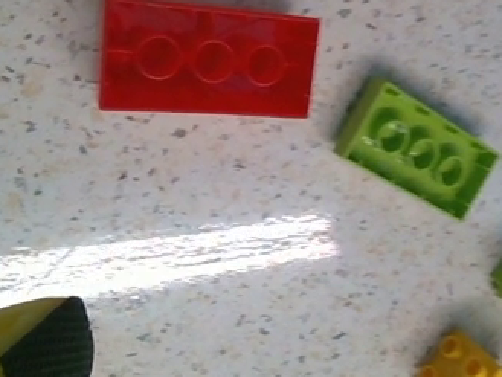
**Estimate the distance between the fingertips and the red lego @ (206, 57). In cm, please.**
9.9 cm

